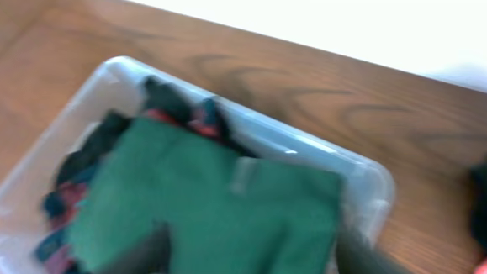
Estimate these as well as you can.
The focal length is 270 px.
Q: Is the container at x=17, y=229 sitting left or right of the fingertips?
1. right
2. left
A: 2
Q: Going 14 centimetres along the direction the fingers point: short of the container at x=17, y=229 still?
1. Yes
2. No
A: 1
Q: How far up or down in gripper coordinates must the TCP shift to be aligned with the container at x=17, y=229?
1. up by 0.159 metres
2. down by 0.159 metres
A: 2
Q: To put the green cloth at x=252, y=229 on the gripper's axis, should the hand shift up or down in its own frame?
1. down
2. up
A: 1
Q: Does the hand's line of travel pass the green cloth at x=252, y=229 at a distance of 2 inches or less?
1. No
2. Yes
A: 1
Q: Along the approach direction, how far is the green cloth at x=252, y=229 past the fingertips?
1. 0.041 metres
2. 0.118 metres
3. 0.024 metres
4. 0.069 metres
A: 2
